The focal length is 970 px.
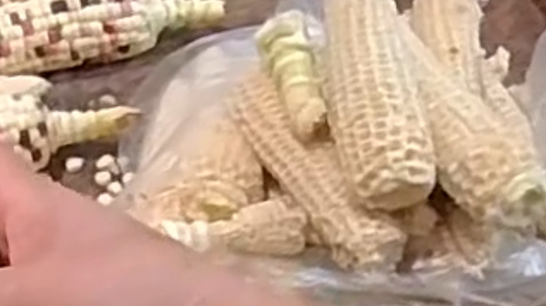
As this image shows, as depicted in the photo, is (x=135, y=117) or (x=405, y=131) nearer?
(x=405, y=131)

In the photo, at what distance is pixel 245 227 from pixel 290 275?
0.030 m

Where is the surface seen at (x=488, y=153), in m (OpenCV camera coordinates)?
(0.085, 0.000, 0.389)

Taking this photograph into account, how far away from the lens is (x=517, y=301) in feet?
1.420

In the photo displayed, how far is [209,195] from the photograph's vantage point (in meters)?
0.425

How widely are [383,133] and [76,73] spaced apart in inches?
11.88

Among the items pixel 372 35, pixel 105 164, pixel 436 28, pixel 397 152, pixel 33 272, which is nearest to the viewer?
pixel 33 272

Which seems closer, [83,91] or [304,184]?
[304,184]

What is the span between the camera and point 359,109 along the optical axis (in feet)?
1.304

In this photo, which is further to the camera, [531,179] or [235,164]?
[235,164]

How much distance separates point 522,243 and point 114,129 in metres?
0.244

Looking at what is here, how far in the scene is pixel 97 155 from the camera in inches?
22.38

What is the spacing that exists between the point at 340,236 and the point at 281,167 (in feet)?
0.145

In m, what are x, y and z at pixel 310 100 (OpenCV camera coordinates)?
(0.016, -0.023, 0.417)

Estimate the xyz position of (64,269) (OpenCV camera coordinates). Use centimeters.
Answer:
(-6.4, 3.5, 29.2)

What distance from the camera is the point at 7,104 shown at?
1.765 ft

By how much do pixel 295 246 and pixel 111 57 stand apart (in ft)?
0.840

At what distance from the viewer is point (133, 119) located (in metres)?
0.569

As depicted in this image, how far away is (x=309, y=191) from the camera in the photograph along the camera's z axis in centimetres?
41.6

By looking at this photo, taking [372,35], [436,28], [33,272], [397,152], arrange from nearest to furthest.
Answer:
[33,272]
[397,152]
[372,35]
[436,28]

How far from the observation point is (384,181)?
1.256ft

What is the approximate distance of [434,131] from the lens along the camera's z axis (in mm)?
408

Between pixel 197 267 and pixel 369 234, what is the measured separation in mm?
114
